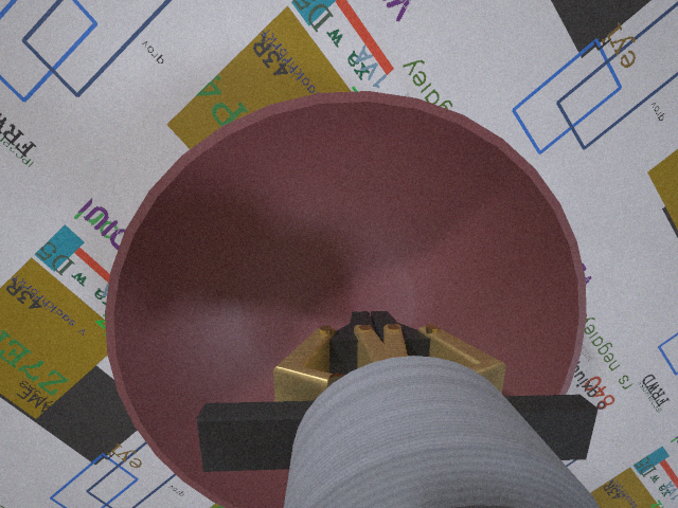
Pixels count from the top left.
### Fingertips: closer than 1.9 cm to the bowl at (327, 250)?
no

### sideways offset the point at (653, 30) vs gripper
right by 13.5 cm

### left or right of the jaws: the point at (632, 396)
right

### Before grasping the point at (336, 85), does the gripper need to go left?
yes

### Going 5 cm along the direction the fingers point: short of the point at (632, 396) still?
no

